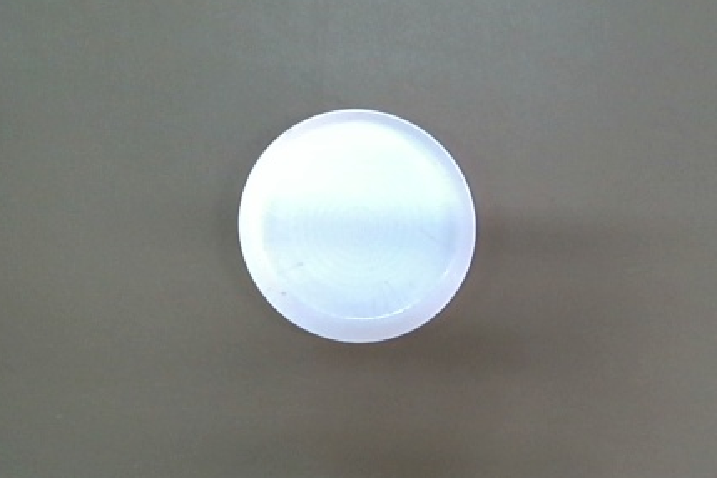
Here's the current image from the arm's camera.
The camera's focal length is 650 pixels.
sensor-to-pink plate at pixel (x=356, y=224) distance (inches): 21
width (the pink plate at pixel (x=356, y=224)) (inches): 7
